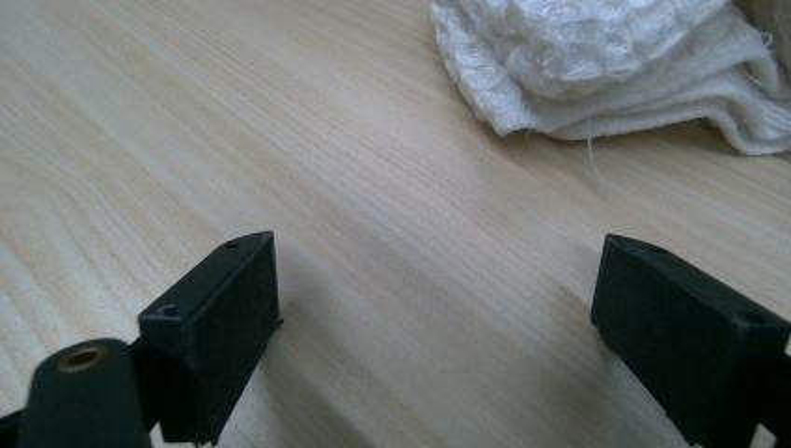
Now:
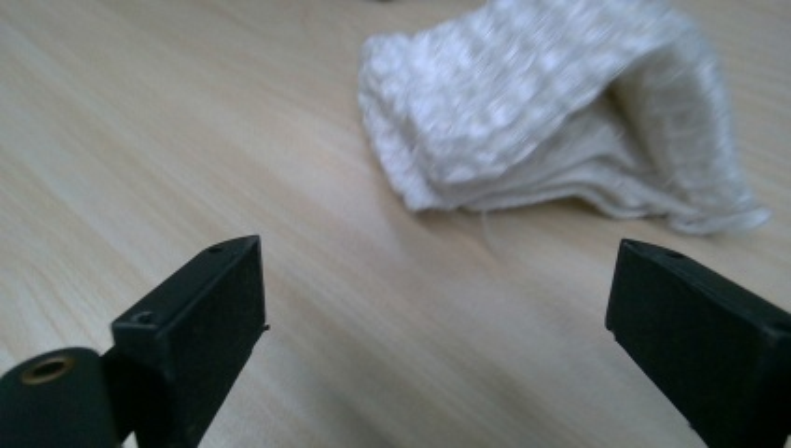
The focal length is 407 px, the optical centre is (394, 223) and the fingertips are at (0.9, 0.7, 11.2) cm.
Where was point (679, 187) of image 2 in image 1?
out of view
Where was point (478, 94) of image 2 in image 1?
out of view
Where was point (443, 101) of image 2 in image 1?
out of view
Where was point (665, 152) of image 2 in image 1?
out of view
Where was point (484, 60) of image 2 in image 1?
out of view
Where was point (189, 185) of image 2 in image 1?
[234, 108]
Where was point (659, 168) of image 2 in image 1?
out of view
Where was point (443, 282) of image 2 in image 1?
[535, 221]
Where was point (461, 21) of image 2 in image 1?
out of view
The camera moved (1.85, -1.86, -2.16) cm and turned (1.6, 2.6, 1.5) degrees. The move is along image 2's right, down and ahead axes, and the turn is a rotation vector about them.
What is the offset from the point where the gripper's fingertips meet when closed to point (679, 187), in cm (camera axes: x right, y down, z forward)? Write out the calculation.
Match in image 1: out of view, so can't triangulate
Depth: about 14.0 cm
Right of the camera = (x - centre x) * depth / focal length = (679 - 394) * 14.0 / 407 = 9.8 cm
Down from the camera = (y - centre y) * depth / focal length = (187 - 223) * 14.0 / 407 = -1.2 cm
From the fingertips = (right, down, depth) - fingertips = (9.8, -1.2, 14.0) - (0.9, 0.7, 11.2) = (8.9, -1.9, 2.8) cm
Is that point where the fingertips would close? no
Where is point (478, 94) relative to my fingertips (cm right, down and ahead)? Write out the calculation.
Match in image 1: out of view, so can't triangulate
Depth: about 12.1 cm
Right of the camera = (x - centre x) * depth / focal length = (478 - 394) * 12.1 / 407 = 2.5 cm
Down from the camera = (y - centre y) * depth / focal length = (94 - 223) * 12.1 / 407 = -3.8 cm
From the fingertips = (right, down, depth) - fingertips = (2.5, -3.8, 12.1) - (0.9, 0.7, 11.2) = (1.6, -4.5, 0.9) cm
Is that point where the fingertips would close? no
